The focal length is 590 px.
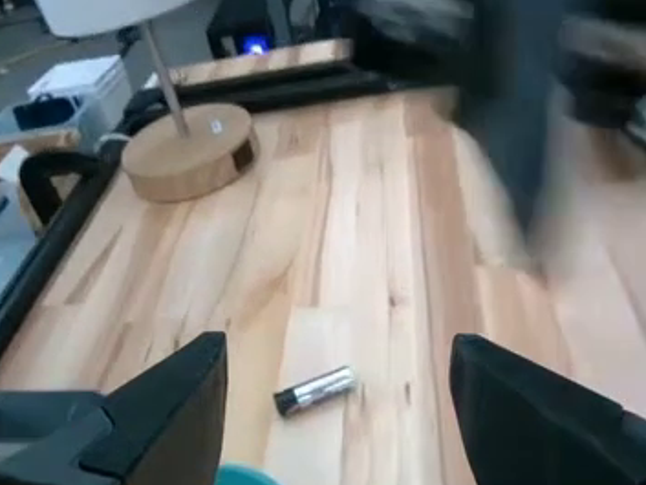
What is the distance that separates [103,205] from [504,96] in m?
0.520

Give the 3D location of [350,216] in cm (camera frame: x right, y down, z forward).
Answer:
(2.2, -2.1, 49.8)

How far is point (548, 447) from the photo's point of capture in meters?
0.075

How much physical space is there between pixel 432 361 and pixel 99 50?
3986 millimetres

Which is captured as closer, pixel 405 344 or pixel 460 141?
pixel 405 344

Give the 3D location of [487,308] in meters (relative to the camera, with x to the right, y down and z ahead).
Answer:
(0.106, 0.043, 0.391)

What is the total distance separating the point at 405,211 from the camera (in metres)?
0.490

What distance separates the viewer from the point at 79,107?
2538mm

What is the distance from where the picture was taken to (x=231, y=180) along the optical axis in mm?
576

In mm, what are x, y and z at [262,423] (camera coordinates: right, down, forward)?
(-37, 109, 352)

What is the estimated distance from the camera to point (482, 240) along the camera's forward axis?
444 millimetres

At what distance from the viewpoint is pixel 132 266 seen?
1.649 ft

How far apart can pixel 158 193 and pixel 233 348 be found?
22.5cm

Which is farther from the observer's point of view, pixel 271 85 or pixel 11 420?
pixel 271 85

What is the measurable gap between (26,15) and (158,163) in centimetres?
544.2

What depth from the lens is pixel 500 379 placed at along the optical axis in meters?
0.087

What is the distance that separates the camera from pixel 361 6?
0.189 meters

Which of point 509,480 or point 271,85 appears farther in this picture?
point 271,85

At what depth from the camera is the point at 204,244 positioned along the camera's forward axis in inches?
20.06

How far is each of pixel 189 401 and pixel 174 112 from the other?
544 millimetres

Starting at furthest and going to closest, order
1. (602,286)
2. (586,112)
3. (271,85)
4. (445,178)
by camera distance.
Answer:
1. (271,85)
2. (445,178)
3. (602,286)
4. (586,112)

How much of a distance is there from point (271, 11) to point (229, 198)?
173.0 cm

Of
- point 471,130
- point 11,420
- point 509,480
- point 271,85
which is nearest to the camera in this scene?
point 509,480
